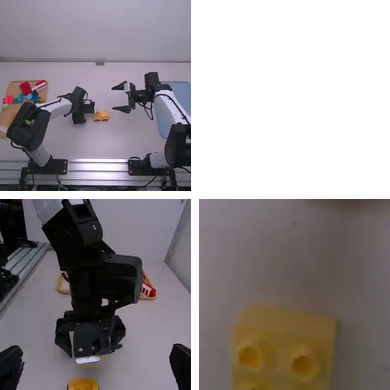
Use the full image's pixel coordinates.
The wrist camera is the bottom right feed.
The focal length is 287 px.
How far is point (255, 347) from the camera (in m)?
0.087
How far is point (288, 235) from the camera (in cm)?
9.8
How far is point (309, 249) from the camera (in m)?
0.098
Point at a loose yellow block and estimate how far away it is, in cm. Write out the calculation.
Position in the image: (284, 385)
Opposite edges: (232, 364), (330, 377)
Apparent size = sqrt((330 - 232)**2 + (377 - 364)**2) = 99 px
Real size ~ 3.1 cm
Distance = focal length * real size / apparent size = 287 * 3.1 / 99 = 9.0 cm
